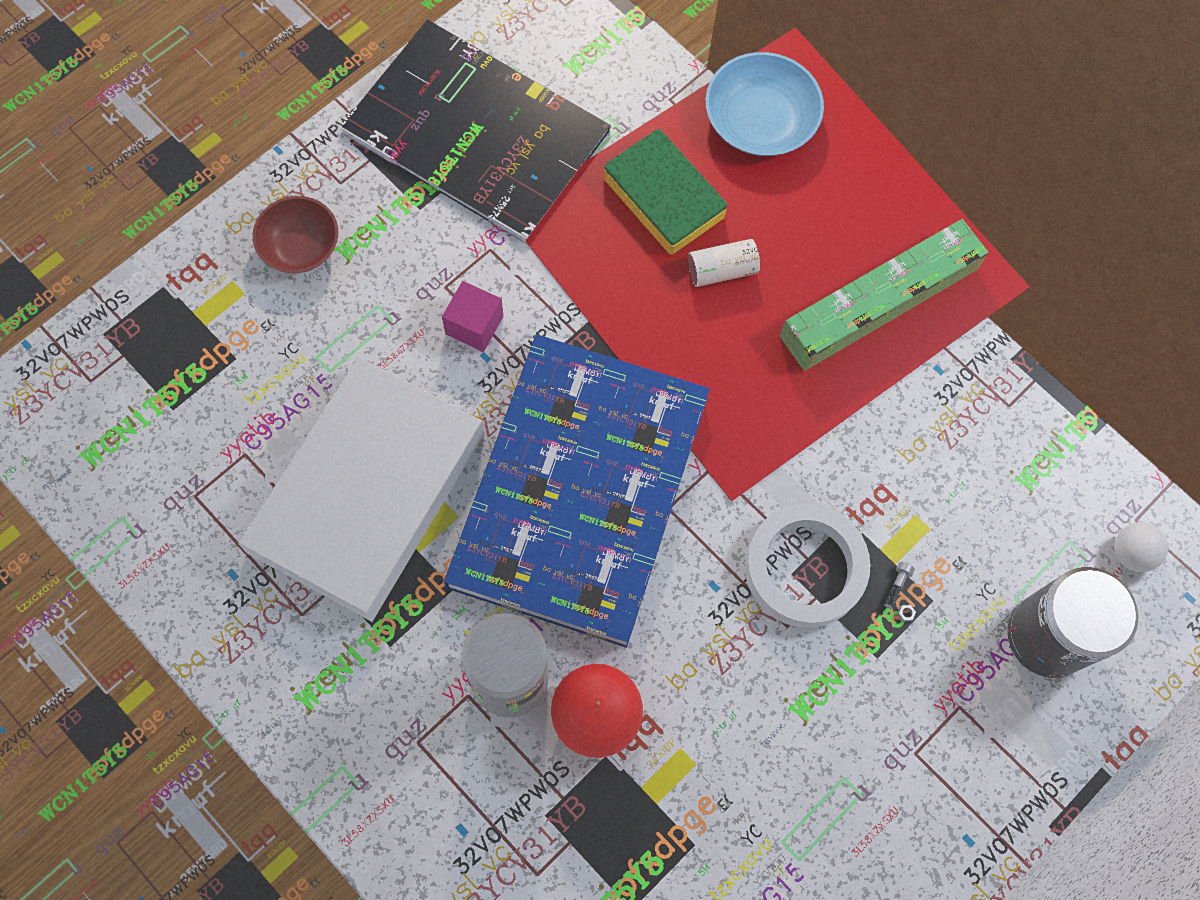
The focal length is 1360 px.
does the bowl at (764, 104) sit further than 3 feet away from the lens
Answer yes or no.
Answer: yes
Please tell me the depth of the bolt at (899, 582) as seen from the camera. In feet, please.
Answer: 3.9 feet
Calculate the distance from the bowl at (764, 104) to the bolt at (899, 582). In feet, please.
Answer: 1.6 feet
